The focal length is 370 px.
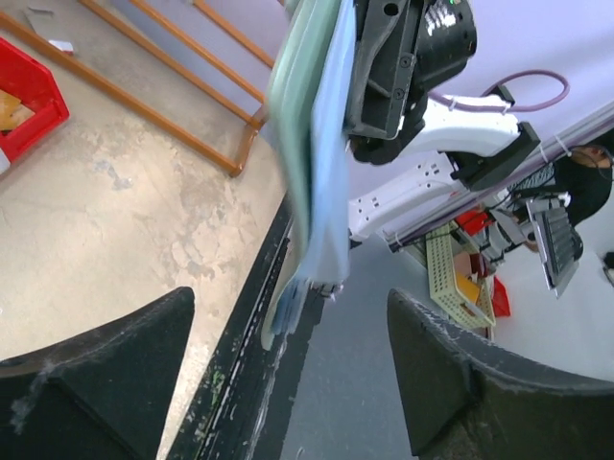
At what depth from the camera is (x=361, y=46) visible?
0.173 meters

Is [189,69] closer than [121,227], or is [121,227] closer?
[121,227]

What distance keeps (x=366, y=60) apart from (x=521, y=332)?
10.939ft

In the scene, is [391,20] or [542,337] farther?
[542,337]

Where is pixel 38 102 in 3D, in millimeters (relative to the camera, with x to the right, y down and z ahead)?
(-373, -180, 504)

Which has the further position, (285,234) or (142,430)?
(285,234)

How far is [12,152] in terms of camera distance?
442 mm

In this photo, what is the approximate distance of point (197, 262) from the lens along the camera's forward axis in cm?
58.9

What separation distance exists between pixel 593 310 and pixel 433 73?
306.6 cm

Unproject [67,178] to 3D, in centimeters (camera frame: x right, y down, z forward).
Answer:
(-33.8, -7.5, 51.0)

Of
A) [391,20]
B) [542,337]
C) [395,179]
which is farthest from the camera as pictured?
[542,337]

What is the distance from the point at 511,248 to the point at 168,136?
4.820 ft

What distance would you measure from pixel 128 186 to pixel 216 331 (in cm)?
25.9

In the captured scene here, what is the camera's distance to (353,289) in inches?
32.13

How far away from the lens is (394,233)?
1.022 m

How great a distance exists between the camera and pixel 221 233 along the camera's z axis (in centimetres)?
65.0

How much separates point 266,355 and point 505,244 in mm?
1245

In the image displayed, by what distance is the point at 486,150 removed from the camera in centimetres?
47.8

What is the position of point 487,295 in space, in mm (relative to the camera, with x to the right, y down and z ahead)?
(522, 185, 1101)

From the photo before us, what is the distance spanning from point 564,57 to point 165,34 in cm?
76.3

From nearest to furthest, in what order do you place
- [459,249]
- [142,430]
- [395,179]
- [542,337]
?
[142,430] → [395,179] → [459,249] → [542,337]

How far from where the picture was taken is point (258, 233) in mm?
712

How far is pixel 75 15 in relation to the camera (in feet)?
2.158
